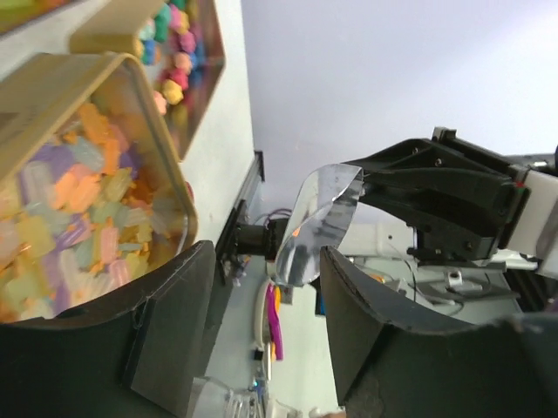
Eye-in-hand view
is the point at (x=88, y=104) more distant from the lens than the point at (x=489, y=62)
No
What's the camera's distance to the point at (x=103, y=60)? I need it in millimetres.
200 mm
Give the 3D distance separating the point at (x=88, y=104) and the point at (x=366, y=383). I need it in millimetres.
251 mm
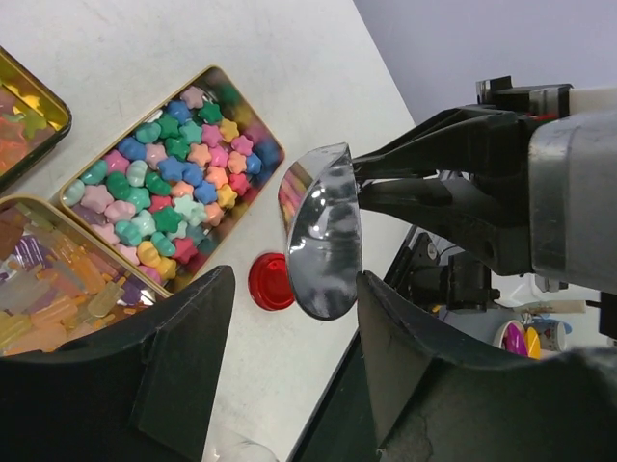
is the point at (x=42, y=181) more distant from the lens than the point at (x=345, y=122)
No
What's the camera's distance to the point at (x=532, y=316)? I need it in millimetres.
915 mm
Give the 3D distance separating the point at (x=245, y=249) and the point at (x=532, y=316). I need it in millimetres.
820 mm
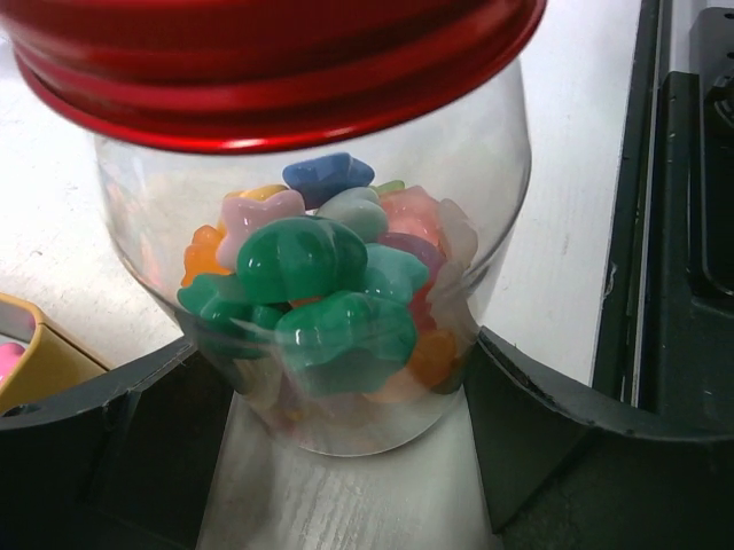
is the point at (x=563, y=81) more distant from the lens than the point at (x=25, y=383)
Yes
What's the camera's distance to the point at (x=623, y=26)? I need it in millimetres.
254 mm
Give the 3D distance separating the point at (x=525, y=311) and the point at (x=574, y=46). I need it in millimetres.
175 mm
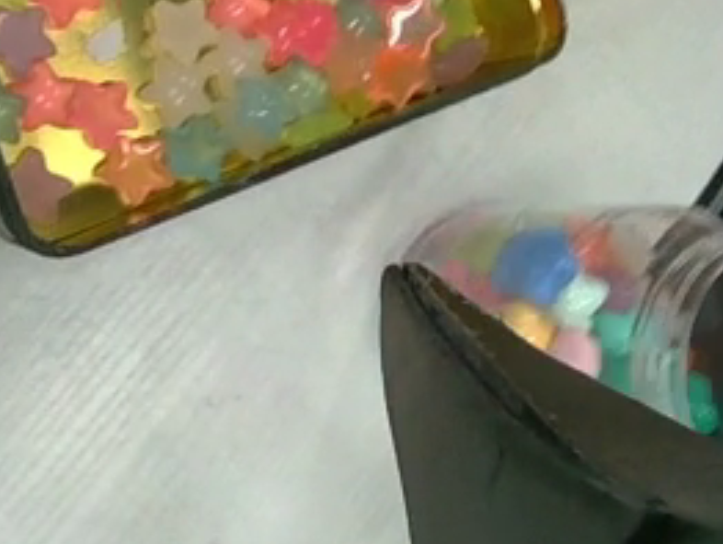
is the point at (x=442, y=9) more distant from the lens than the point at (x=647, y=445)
Yes
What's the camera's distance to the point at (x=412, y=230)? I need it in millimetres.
362 mm
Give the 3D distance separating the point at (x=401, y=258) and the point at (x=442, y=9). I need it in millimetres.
81 mm
